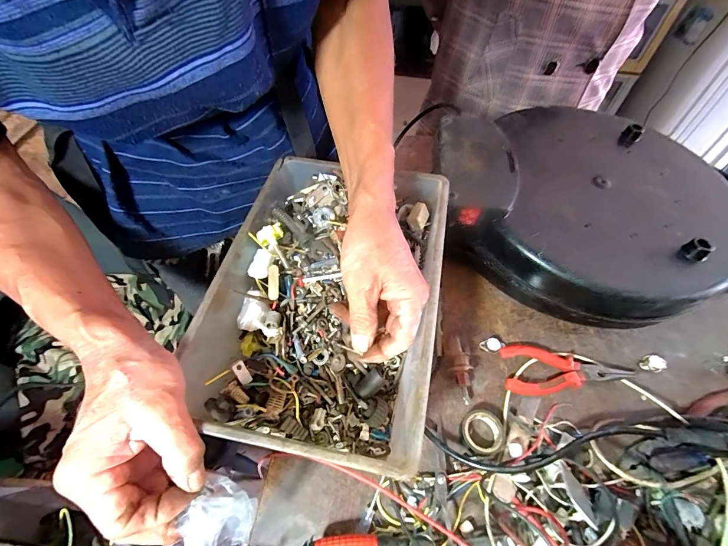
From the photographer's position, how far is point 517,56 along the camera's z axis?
61.8 centimetres

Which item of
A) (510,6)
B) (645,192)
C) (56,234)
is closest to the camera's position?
(56,234)

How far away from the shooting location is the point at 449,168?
409 mm

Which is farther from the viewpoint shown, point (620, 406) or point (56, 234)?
point (620, 406)

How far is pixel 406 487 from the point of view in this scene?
1.103 feet

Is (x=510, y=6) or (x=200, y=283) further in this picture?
(x=510, y=6)

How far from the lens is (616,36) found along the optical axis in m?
0.59

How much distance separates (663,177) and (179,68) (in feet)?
1.81

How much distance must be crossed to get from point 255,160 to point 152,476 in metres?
0.31

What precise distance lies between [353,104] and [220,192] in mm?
178

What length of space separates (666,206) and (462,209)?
0.814 ft

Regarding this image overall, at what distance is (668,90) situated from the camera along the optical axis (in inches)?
50.78

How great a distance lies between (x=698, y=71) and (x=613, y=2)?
1.05 metres

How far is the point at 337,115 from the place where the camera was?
338 mm

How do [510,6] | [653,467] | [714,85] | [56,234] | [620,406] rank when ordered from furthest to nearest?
[714,85] > [510,6] > [620,406] > [653,467] > [56,234]

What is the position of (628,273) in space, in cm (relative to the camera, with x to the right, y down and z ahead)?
(28.2, 0.0, 35.8)

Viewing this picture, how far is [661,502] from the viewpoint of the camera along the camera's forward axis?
0.33 metres

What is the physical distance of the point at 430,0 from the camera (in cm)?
76.5

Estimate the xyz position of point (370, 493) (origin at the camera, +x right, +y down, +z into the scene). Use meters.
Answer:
(0.007, 0.220, 0.335)

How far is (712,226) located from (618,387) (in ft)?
0.70

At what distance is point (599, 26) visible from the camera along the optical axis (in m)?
0.57

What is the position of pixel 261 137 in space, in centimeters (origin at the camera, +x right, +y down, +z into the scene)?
(-11.3, -14.9, 37.0)

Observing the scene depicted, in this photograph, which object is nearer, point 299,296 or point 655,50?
point 299,296
